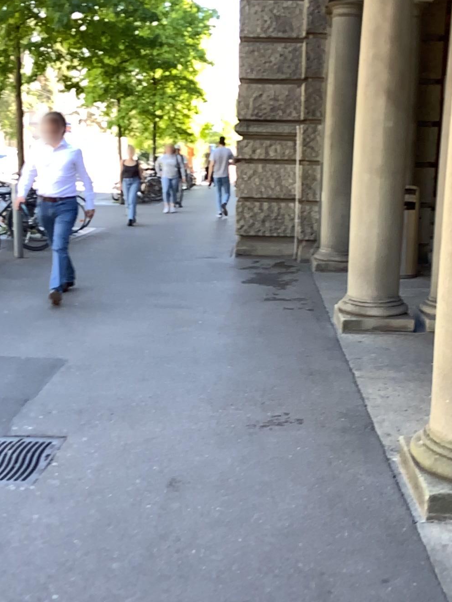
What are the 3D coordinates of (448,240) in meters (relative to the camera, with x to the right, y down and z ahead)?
(0.85, -0.23, 2.73)

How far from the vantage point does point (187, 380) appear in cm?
457

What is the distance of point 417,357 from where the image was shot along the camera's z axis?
4.87m

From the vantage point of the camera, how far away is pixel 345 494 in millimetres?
2995

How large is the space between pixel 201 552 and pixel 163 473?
70cm

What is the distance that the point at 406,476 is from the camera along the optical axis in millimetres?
2955

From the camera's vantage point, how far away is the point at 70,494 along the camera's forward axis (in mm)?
3098

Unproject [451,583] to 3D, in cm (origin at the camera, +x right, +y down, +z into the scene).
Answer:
(74, 93, 236)

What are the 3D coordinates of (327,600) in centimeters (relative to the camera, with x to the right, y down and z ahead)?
(32, 95, 230)

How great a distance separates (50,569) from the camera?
8.30ft

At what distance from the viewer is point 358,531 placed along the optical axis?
270cm

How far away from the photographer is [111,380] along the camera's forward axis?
4603mm

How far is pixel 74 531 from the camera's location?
278 centimetres
